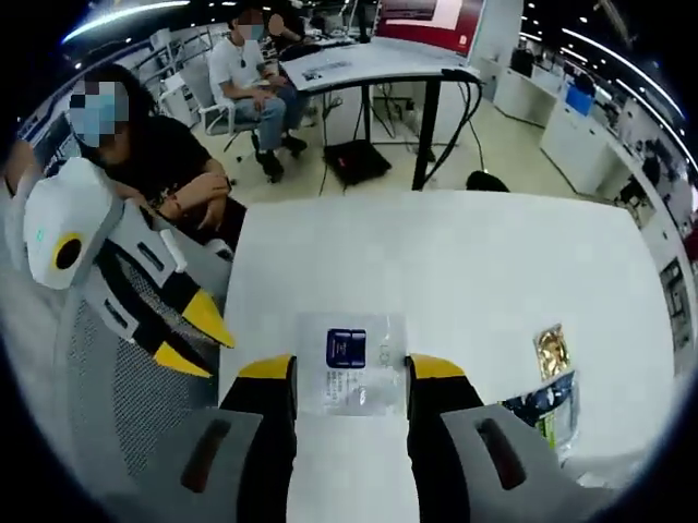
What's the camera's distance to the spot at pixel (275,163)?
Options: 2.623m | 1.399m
1.399m
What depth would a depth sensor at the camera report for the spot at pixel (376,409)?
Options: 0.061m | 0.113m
0.113m
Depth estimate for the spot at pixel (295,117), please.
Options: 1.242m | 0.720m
1.242m
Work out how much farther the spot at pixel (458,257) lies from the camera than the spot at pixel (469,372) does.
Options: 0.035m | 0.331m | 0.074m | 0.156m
0.074m
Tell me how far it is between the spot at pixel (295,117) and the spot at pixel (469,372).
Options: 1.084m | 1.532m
1.532m
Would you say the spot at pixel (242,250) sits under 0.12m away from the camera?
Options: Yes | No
No
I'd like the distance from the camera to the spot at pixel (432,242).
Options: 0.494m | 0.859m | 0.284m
0.284m
